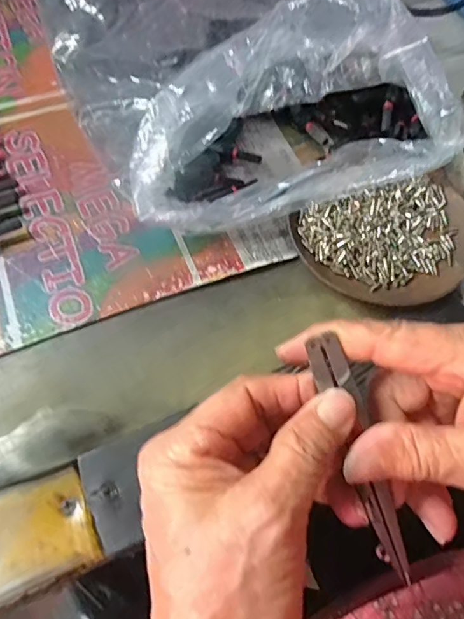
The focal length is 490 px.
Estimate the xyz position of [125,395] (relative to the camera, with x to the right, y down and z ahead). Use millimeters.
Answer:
(-56, 46, 261)

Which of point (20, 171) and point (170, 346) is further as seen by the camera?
point (20, 171)

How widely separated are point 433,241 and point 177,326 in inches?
6.59

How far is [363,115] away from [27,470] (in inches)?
12.28

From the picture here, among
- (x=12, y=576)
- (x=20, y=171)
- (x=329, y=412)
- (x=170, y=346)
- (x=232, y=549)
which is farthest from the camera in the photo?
(x=20, y=171)

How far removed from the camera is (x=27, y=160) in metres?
0.336

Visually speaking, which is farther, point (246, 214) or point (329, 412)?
point (246, 214)

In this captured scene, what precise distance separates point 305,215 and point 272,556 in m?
0.205

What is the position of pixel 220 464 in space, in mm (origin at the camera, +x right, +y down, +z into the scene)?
(-4, 56, 177)

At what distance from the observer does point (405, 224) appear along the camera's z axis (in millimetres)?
304

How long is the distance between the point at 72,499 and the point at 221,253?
6.16 inches

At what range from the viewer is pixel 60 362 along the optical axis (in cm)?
26.9

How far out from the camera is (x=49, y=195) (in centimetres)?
32.4

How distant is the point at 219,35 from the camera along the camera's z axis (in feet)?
1.076

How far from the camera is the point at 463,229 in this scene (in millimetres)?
299

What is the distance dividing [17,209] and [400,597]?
0.341 m

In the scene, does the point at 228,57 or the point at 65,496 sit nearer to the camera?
the point at 65,496

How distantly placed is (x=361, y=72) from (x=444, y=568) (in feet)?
1.102

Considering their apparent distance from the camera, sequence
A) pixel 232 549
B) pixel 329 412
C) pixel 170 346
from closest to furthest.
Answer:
pixel 232 549 < pixel 329 412 < pixel 170 346

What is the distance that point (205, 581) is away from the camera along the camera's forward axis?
0.492ft

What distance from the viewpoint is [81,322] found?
28.0 centimetres

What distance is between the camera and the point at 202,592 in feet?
0.488

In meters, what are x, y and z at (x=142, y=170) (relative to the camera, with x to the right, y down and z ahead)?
(-0.052, -0.081, 0.287)
